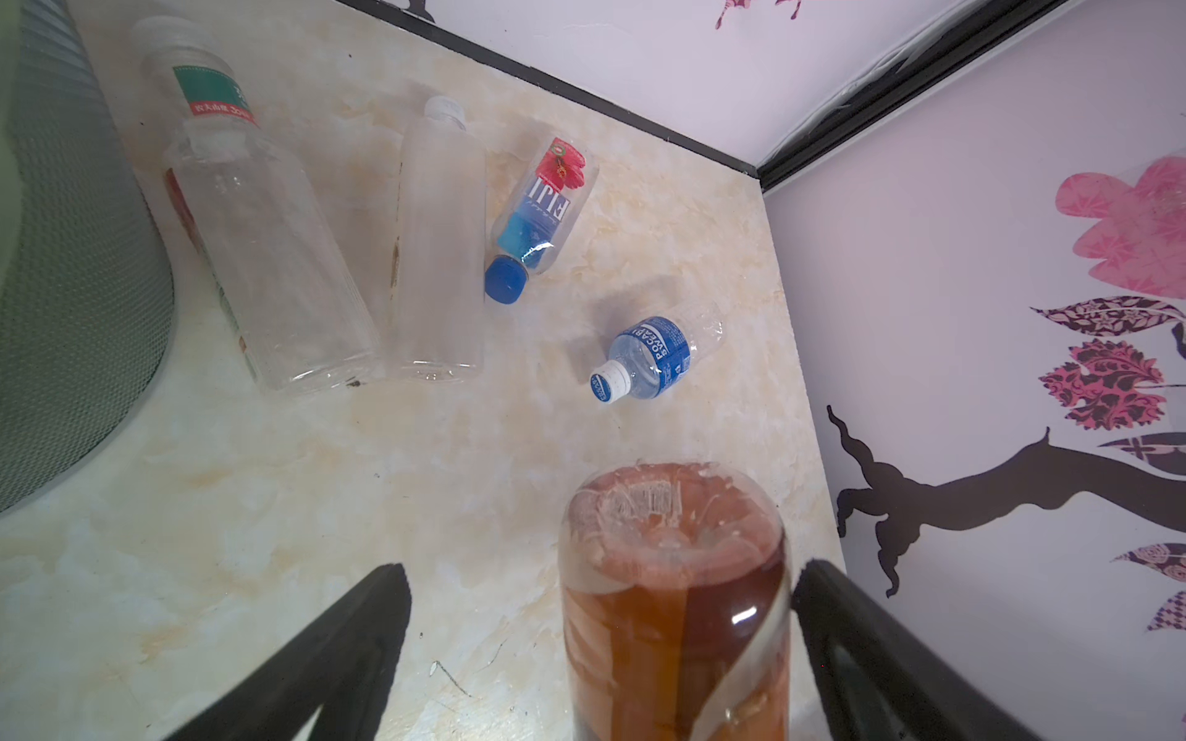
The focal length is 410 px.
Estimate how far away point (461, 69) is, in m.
0.385
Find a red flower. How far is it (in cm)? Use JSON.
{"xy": [562, 163], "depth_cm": 35.6}
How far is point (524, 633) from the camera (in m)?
0.303
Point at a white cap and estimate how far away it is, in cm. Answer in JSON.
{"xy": [158, 32], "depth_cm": 22.2}
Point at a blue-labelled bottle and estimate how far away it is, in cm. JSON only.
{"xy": [673, 341], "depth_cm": 37.1}
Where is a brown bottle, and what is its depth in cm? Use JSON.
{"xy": [673, 569], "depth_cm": 8.5}
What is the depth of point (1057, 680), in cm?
45.2
